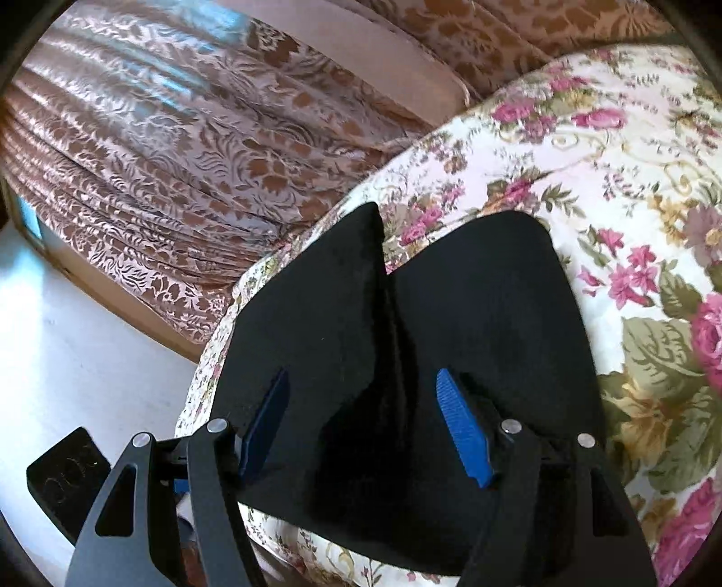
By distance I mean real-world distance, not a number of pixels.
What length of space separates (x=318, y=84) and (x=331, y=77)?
2.6cm

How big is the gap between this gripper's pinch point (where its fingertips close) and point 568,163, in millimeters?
239

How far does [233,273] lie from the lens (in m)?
0.801

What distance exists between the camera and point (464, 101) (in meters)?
0.330

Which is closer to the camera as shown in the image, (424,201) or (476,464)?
(476,464)

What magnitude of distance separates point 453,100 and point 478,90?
77 mm

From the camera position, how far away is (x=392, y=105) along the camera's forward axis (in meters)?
0.402

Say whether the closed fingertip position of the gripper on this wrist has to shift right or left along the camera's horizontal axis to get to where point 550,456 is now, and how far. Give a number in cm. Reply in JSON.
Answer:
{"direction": "right", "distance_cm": 5.4}

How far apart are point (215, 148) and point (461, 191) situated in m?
0.479

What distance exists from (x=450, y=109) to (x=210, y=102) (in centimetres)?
42.8

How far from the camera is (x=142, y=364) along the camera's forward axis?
54.55 inches

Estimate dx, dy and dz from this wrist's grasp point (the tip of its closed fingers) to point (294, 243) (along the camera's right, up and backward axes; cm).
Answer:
(-16.0, 18.0, -52.0)

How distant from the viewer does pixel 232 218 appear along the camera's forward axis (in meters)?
0.601

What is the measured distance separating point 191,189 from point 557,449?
28.29 inches

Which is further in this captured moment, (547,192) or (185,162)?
(185,162)

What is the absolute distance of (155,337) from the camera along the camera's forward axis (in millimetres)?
1510

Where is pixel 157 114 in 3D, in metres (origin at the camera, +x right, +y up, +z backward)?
(-0.417, 0.389, -0.351)

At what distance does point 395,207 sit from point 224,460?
0.340 metres

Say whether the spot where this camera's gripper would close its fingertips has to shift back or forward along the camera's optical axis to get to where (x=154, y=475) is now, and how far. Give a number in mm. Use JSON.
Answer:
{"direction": "back", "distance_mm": 80}

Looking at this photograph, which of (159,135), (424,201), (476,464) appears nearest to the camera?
(476,464)

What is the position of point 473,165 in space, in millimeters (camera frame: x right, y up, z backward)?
(127, 155, -267)

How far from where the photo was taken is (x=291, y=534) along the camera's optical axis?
0.587ft

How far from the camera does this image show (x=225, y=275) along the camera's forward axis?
0.807 meters

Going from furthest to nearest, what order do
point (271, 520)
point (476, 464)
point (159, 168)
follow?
point (159, 168), point (271, 520), point (476, 464)

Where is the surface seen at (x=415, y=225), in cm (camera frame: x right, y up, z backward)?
(5.9, 8.3, -28.6)

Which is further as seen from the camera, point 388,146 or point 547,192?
point 388,146

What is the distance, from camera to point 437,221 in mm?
262
